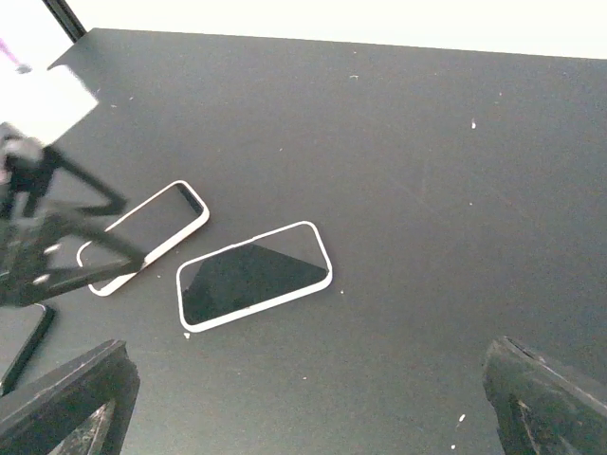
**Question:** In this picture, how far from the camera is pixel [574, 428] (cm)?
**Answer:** About 6.4 centimetres

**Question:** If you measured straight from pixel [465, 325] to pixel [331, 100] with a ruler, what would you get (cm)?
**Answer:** About 32.8 centimetres

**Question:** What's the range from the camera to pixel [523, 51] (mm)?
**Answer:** About 467 millimetres

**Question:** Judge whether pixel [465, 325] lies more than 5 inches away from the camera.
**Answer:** Yes

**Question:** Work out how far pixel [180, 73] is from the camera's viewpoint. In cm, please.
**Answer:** About 60.8 centimetres

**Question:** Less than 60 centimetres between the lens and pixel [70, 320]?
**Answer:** Yes

